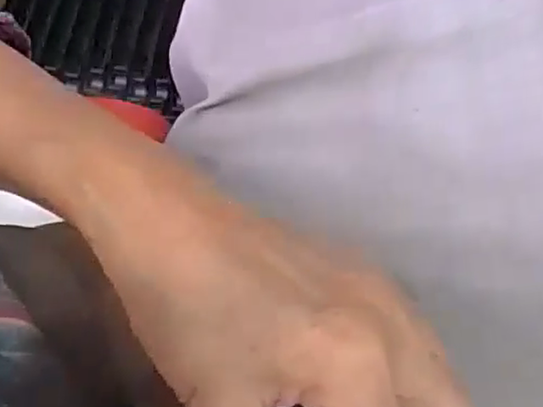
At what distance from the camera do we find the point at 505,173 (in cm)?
29.8

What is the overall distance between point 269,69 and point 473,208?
111mm

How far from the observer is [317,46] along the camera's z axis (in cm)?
30.8

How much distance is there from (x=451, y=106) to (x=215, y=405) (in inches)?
6.91

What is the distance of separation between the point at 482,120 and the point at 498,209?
0.139 feet

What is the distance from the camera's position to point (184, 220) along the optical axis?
209mm

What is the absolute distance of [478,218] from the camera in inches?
11.42

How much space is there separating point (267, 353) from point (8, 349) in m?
0.154

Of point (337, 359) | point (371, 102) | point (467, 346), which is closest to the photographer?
point (337, 359)

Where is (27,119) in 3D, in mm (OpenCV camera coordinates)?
(-85, -30, 225)

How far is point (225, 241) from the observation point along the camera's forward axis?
0.676 ft

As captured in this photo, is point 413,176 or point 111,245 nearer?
point 111,245

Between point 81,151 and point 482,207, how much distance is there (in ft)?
0.576

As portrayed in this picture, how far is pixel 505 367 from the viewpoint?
267 millimetres

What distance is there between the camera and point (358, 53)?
30.7 cm

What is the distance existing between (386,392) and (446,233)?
0.103m

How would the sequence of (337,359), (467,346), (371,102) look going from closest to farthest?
(337,359)
(467,346)
(371,102)

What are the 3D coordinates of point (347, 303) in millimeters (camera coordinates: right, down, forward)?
(23, 30, 203)

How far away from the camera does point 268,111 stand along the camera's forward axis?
29.8cm

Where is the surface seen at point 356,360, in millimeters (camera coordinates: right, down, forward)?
(24, 45, 195)

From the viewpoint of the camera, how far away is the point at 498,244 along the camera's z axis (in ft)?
0.938

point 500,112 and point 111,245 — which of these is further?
point 500,112

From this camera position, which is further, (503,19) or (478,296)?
(503,19)
